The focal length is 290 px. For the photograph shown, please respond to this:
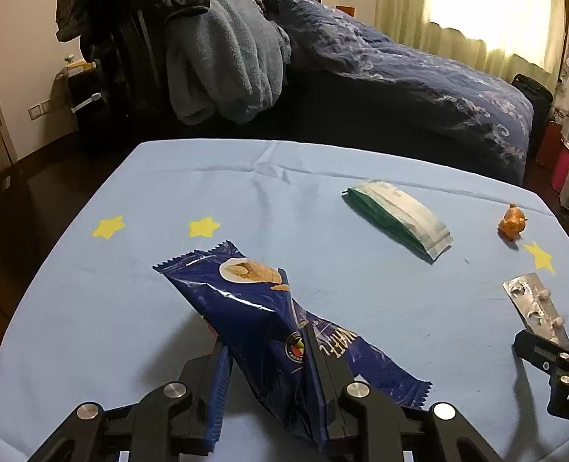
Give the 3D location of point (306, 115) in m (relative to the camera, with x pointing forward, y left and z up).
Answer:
(0.786, -0.065, 0.329)

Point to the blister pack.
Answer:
[532,304]

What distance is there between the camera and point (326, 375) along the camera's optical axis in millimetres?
78

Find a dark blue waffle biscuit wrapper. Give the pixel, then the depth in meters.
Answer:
[259, 313], 0.103 meters

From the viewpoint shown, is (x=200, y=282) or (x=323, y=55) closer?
(x=200, y=282)

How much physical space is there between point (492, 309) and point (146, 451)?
217 mm

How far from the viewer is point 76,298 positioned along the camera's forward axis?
0.486ft

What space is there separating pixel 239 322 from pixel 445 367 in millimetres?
120

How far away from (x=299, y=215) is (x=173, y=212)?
9.8 centimetres

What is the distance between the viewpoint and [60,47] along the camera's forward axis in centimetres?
110.2

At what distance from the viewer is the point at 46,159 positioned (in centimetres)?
137.1

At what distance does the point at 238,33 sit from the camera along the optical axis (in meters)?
0.504

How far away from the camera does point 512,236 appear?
0.222m

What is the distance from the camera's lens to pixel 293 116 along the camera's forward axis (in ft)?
2.664

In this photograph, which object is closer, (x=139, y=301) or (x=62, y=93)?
(x=139, y=301)

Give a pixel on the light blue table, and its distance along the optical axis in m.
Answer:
[127, 294], 0.156 m

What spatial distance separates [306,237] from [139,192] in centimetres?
15.2

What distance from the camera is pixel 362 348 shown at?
111mm

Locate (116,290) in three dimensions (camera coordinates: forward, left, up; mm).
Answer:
(157, 104, -35)

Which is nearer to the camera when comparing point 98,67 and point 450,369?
point 450,369
